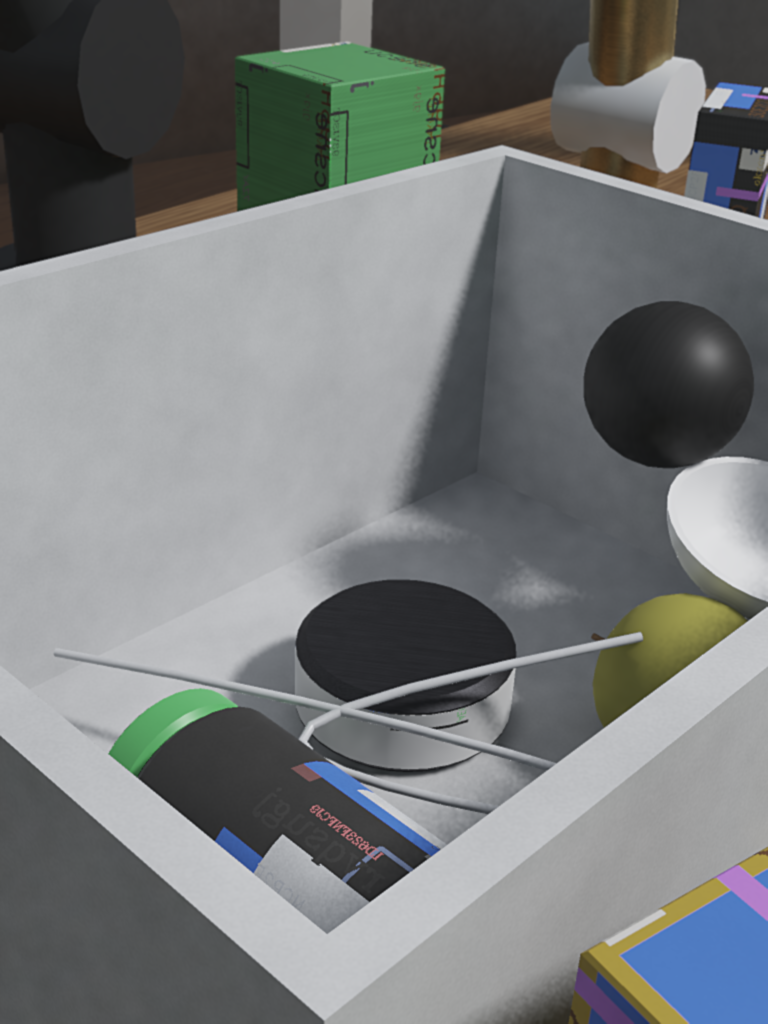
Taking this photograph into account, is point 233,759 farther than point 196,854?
Yes

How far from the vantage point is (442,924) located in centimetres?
21.2

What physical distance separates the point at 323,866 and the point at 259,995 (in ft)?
0.514

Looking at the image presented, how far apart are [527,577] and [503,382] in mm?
108

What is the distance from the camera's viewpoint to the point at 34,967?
0.910ft

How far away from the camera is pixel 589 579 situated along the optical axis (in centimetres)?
60.9

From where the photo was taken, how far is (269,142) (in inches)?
25.01

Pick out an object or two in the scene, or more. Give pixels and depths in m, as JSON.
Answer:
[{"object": "can", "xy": [397, 653], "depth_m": 0.495}]

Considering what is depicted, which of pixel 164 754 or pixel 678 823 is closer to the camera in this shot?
pixel 678 823

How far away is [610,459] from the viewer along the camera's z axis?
2.059 feet

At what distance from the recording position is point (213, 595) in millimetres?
581

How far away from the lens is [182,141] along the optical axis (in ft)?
12.164

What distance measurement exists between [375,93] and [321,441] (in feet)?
0.539

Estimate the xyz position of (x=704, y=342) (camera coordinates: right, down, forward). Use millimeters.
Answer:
(121, -64, 498)

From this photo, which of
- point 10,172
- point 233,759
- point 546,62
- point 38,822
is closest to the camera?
point 38,822

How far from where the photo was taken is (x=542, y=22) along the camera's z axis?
431.0 cm

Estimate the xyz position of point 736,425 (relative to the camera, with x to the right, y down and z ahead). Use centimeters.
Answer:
(13.7, -3.4, 51.1)

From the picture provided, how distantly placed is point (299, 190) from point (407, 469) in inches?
5.66
